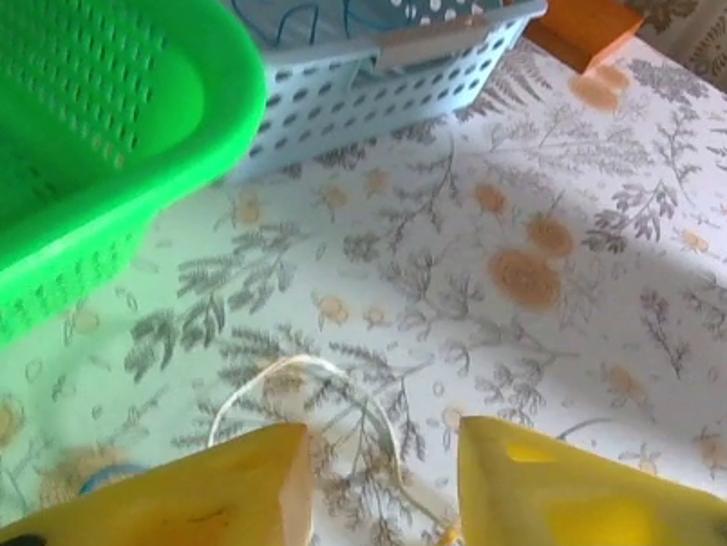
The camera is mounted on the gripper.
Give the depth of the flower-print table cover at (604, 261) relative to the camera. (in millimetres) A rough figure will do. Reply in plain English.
The depth of the flower-print table cover is 386 mm.

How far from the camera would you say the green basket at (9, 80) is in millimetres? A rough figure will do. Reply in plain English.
In camera coordinates, the green basket has a depth of 318 mm.

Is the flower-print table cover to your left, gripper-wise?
No

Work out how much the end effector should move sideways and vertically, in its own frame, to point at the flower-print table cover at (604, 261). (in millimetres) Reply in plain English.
To center the flower-print table cover at (604, 261) on the tool axis, the gripper moves 125 mm to the right and 128 mm down.

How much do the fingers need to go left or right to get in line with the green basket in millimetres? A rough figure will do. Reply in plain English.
The left-right offset of the green basket with respect to the end effector is 167 mm to the left.

